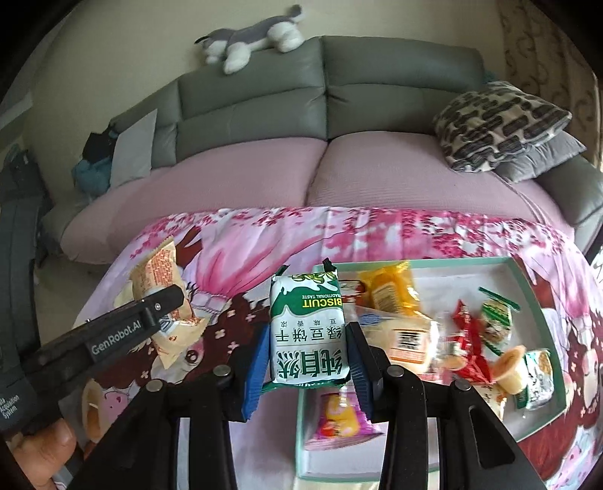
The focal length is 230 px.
6 centimeters wide hole, the green biscuit pack pass or not
A: Yes
B: No
Answer: A
Need depth of the green biscuit pack from the camera.
A: 11 centimeters
B: 22 centimeters
Answer: A
Need depth of the snack-filled tray from the camera.
A: 14 centimeters
B: 25 centimeters
Answer: B
